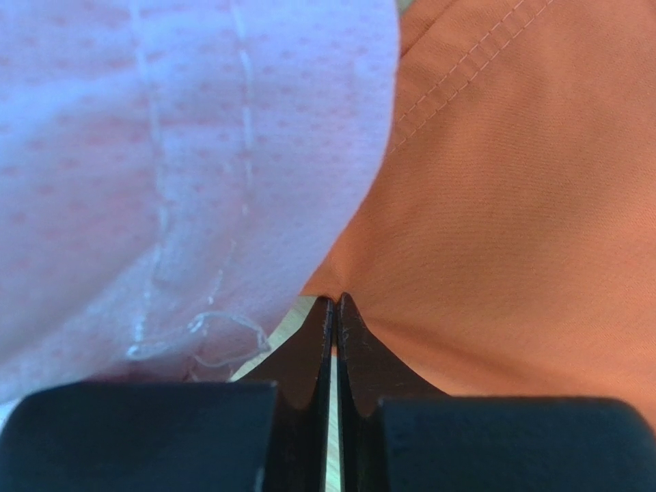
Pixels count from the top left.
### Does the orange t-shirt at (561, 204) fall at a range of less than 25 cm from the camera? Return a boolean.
true

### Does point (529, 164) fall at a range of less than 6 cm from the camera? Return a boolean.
false

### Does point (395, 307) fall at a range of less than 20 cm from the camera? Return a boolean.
true

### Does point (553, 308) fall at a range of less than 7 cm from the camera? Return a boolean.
false

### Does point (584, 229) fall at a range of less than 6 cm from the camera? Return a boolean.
false

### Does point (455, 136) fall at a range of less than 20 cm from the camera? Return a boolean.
true

